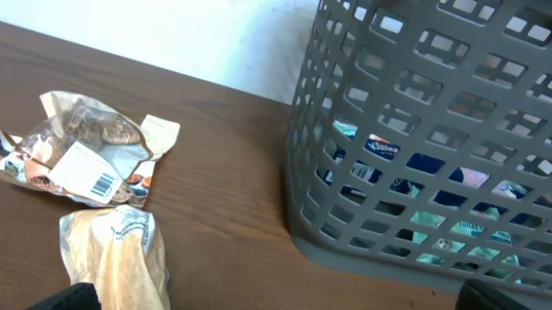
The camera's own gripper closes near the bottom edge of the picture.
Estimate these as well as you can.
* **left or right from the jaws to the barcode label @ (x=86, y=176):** Left.
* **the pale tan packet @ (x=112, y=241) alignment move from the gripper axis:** Left 0.093 meters / down 0.055 meters.
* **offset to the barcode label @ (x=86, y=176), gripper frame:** Left 0.139 meters / down 0.041 meters / forward 0.177 meters.
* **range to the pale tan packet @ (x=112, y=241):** 0.215 meters.
